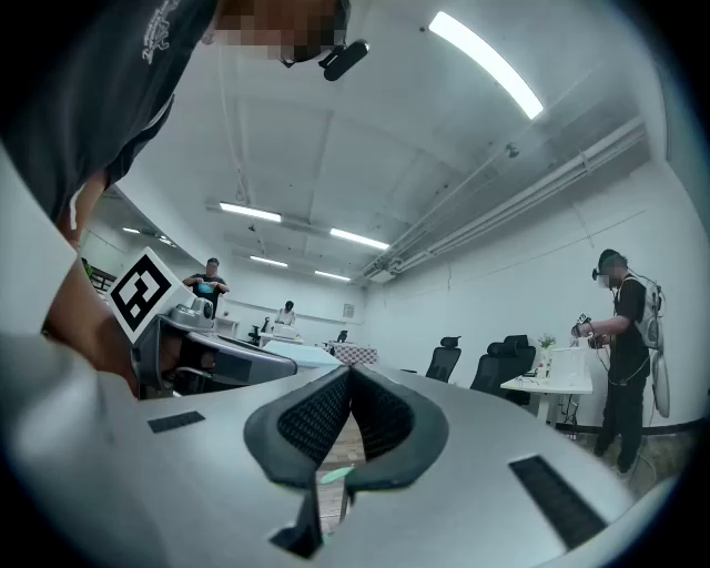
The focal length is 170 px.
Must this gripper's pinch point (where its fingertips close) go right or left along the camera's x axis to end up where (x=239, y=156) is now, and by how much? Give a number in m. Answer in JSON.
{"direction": "left", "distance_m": 2.011}

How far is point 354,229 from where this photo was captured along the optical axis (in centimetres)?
386.2

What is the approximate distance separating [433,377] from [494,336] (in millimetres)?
1098

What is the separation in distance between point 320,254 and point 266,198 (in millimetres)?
2181

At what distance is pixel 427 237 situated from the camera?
139.38 inches

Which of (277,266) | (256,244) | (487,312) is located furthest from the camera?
(277,266)

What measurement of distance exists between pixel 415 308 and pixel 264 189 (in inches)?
167.59

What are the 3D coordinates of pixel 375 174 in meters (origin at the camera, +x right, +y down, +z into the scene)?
(0.370, -1.832, 2.563)

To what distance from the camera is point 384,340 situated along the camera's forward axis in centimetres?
477.7

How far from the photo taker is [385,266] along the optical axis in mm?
4399

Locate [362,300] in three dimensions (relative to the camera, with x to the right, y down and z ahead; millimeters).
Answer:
(322, 694, 6411)

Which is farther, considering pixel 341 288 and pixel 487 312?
pixel 341 288

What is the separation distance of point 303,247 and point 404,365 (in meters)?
4.119

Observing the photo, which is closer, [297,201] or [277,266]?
[297,201]

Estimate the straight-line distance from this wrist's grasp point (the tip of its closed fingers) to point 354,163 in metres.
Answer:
3.031

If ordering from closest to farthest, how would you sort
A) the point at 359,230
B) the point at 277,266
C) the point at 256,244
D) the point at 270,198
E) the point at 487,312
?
the point at 487,312 < the point at 270,198 < the point at 359,230 < the point at 256,244 < the point at 277,266

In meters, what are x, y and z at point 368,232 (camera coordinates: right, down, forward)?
(0.360, -1.193, 3.915)

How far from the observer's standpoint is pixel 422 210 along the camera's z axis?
3090 millimetres

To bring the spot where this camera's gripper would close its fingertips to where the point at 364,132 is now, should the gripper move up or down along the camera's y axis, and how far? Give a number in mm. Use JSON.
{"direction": "up", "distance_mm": 2158}

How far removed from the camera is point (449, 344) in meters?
1.967

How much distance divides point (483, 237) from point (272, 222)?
4479 mm

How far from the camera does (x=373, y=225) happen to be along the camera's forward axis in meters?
3.694

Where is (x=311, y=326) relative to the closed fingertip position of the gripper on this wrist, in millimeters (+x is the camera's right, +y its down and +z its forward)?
(-1491, 1517, 5580)

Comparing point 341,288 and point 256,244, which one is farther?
point 341,288

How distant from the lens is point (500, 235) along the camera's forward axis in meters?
2.108

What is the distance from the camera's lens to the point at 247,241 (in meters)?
4.482

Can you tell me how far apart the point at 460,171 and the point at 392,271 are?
2.675 metres
